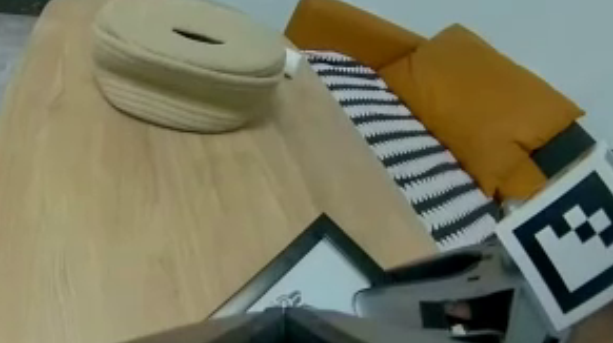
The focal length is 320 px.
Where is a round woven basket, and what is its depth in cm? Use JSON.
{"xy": [186, 59], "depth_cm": 29.9}
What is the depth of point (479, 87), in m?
0.81
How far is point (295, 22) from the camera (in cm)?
84.4
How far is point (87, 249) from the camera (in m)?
0.22
